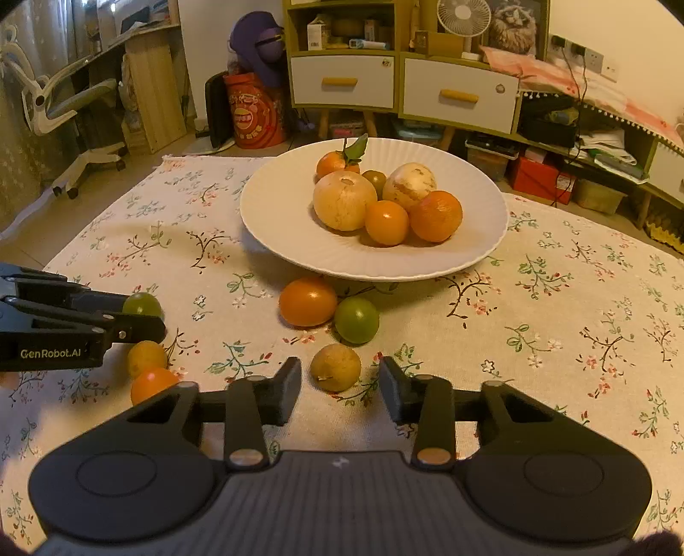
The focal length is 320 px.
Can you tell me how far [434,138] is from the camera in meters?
0.971

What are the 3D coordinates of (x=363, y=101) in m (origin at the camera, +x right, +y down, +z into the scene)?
(0.080, -0.634, 0.929)

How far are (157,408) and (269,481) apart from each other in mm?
44

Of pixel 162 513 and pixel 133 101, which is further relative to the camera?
pixel 133 101

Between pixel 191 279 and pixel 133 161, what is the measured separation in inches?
66.12

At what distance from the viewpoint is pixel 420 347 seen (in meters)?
0.178

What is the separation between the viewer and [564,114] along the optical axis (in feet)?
2.202

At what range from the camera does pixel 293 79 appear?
0.938 meters

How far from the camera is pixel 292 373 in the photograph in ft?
0.382

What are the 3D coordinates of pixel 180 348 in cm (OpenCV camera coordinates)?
(-10.5, 3.8, 18.9)

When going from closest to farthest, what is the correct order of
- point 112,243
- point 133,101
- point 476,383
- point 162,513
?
1. point 162,513
2. point 476,383
3. point 112,243
4. point 133,101

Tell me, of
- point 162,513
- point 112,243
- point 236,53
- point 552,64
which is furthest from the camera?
point 236,53

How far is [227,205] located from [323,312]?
0.179 meters

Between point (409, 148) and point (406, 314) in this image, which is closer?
point (406, 314)

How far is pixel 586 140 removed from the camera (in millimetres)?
710

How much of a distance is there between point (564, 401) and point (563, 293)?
95mm

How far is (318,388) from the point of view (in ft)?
0.559

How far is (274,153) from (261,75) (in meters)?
0.333

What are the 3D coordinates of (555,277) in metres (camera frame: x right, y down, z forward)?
(0.172, -0.010, 0.211)

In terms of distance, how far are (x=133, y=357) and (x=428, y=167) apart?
0.963 ft

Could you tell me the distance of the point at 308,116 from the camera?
1.088 meters

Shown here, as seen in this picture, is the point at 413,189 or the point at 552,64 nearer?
the point at 413,189

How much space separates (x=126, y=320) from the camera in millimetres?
157
